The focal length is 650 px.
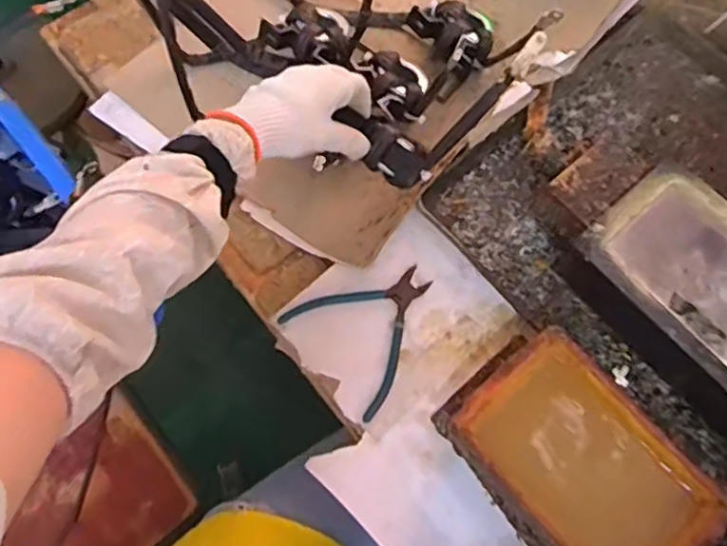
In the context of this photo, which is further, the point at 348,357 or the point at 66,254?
the point at 348,357

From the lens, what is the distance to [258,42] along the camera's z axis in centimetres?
76.6

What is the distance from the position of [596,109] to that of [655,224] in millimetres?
197

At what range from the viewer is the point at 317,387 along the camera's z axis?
0.618 meters

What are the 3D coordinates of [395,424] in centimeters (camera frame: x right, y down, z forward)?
(3.0, 13.7, 60.1)

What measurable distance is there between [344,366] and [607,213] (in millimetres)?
283

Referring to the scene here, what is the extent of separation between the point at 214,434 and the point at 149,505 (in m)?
0.809

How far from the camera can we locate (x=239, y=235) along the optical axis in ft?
2.295

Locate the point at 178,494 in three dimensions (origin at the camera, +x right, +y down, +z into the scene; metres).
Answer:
(-0.192, 0.228, 0.697)

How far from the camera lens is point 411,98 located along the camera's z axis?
697mm

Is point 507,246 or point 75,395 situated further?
point 507,246

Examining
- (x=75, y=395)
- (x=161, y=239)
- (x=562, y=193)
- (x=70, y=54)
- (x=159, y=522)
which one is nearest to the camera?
(x=75, y=395)

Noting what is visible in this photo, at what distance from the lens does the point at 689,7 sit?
0.786 metres

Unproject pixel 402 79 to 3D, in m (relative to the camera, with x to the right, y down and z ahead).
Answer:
(0.044, -0.215, 0.701)

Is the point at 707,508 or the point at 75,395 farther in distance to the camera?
the point at 707,508

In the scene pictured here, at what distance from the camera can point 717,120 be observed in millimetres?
713

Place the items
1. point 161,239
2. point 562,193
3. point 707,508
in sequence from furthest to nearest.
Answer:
point 562,193, point 707,508, point 161,239

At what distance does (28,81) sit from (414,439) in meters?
1.527

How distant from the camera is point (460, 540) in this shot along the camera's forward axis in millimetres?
570

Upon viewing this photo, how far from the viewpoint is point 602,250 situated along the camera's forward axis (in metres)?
0.572

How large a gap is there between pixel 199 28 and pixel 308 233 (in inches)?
11.38

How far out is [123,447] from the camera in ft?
2.323

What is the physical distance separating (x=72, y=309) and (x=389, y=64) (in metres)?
0.469
